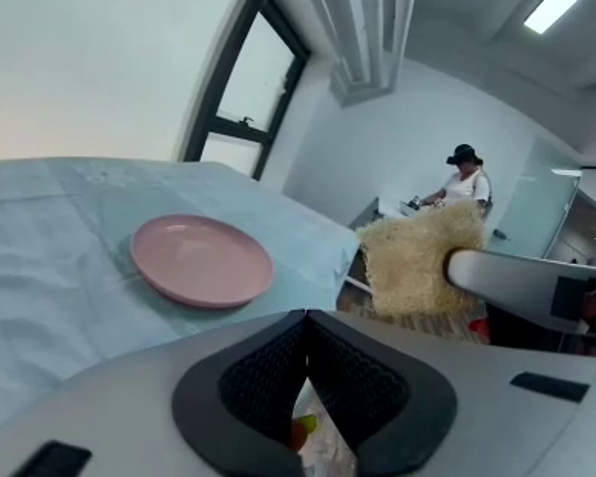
- The spot at <244, 80> to the sponge at <420, 261>, how far? No need to be exact. Tell me briefly.
- Around 1.7 meters.
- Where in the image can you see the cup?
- I'd need a view that shows the cup, and this one doesn't.
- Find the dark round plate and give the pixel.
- I can't spot any dark round plate.
